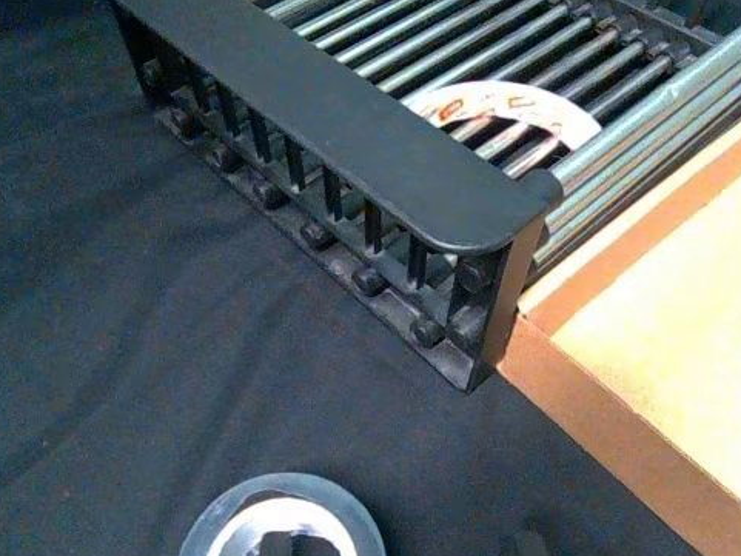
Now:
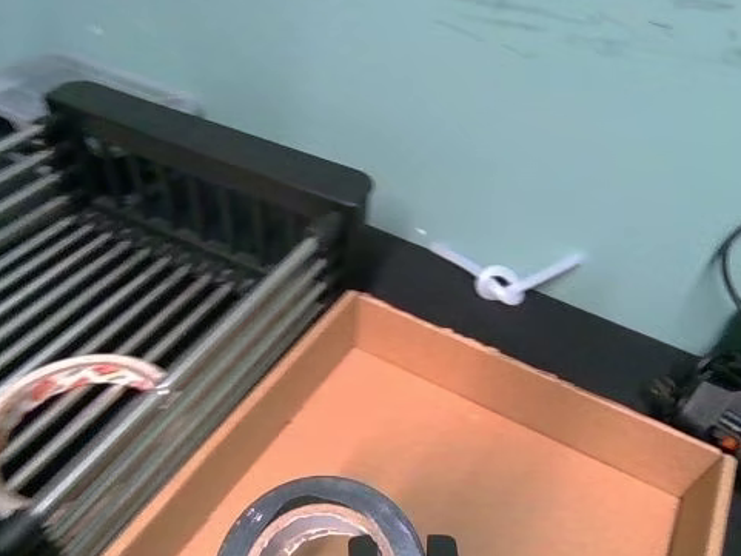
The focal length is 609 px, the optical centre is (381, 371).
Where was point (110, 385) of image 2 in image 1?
[514, 122]
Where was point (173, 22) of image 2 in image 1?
out of view
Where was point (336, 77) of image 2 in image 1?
out of view
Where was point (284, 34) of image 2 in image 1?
out of view
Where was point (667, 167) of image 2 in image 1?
out of view
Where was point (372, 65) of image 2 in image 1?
out of view
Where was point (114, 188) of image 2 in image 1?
out of view
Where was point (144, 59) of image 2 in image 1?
out of view
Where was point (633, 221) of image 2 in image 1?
out of view
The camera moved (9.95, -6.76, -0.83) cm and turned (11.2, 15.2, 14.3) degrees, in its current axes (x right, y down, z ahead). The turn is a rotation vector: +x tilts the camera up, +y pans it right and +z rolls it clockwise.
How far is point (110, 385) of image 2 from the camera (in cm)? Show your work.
Match in image 1: (514, 122)
Lens distortion: small
With the camera's turn undone = (514, 122) rotated by (-11.2, -15.2, -14.3) degrees = (302, 250)
Disparity in x = 302 - 110 = 192 px
Pixels from centre = 302 - 381 = -79 px
Depth = (focal length * move right - pixels from centre * move ahead) / disparity = (609 * 9.95 - (-79) * (-0.83)) / 192 = (6059.55 - 65.57) / 192 = 5993.98 / 192 = 31.2 cm
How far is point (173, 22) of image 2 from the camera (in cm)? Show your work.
Match in image 1: out of view, so can't triangulate
Depth by eye ~ 41.8 cm
